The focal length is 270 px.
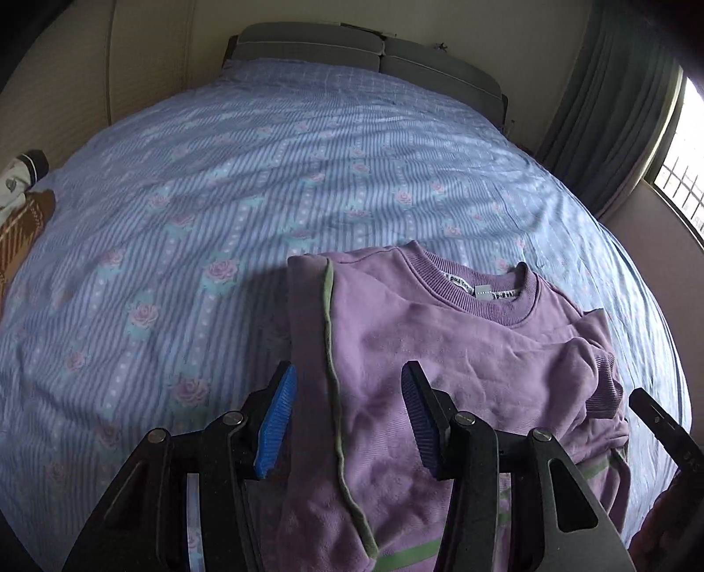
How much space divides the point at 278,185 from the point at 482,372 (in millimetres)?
239

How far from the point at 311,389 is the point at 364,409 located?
2.7 cm

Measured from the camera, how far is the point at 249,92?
638mm

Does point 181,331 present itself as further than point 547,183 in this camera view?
No

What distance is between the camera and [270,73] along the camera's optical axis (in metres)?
0.880

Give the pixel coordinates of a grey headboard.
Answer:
(374, 53)

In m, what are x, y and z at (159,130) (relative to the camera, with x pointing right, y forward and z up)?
(-0.342, 0.328, 0.306)

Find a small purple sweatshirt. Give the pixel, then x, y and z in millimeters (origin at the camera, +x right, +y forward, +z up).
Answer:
(462,352), at (75, 165, -35)

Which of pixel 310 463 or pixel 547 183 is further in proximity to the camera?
pixel 547 183

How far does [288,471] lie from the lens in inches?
4.29

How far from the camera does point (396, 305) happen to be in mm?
180

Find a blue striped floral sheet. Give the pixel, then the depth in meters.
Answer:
(264, 176), 0.255 meters

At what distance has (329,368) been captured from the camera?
12.9 cm

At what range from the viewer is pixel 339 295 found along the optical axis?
0.505 feet

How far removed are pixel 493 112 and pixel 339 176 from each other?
1.807 m

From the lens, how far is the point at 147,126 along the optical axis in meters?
0.346

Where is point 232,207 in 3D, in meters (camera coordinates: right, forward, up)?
(-0.102, 0.214, 0.080)

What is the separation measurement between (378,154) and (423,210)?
14.5 cm

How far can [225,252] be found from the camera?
0.617ft
